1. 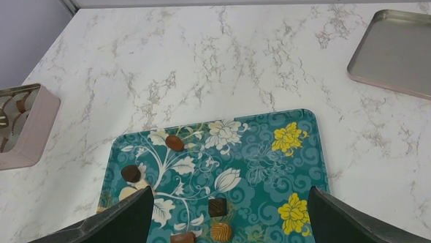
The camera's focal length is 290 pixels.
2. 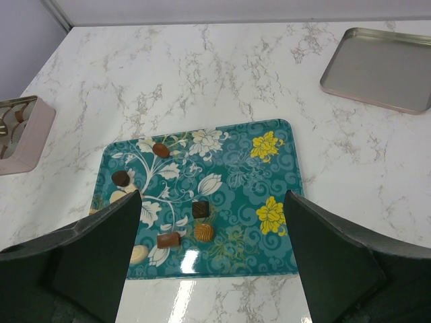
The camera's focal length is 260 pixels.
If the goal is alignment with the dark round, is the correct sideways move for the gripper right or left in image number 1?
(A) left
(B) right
(A) left
